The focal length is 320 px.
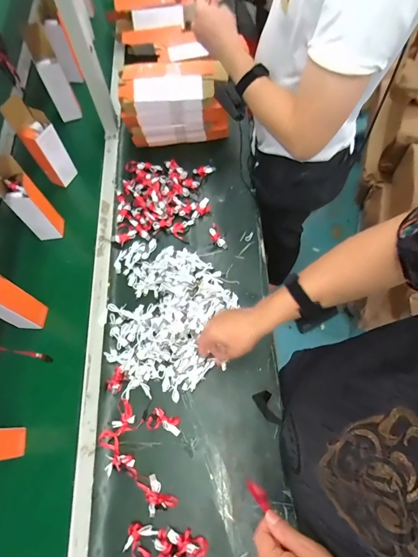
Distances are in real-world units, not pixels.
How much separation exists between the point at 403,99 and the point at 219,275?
0.910m

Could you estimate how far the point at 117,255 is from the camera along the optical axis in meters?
0.860

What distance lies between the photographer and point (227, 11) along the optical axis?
629 mm

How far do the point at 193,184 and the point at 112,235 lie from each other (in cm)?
26.9

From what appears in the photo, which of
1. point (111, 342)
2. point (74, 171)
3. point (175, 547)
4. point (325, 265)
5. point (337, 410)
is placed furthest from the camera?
point (74, 171)

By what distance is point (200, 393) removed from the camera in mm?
707

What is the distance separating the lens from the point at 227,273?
83.2cm

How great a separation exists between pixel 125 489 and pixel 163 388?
0.211 m

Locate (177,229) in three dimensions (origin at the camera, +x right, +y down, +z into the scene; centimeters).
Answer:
(-8.7, -13.0, 87.6)

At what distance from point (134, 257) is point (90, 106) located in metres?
0.612

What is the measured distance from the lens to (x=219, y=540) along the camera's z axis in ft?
1.965

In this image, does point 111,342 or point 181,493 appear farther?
point 111,342

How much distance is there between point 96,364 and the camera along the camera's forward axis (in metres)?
0.740

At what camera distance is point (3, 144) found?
1.060 meters

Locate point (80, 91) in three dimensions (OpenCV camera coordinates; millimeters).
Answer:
(-454, -658, 1161)

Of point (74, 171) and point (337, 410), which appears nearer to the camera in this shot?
point (337, 410)

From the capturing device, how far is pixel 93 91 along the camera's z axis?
92.8 centimetres

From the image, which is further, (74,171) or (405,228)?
(74,171)

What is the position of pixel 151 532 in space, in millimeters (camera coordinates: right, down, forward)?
(-113, 494, 602)

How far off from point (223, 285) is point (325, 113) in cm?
41.9

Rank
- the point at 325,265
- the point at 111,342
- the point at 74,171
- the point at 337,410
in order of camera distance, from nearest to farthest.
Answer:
1. the point at 337,410
2. the point at 325,265
3. the point at 111,342
4. the point at 74,171

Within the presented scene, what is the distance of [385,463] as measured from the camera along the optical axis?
0.905 feet

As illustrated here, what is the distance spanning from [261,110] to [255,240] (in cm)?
33.8
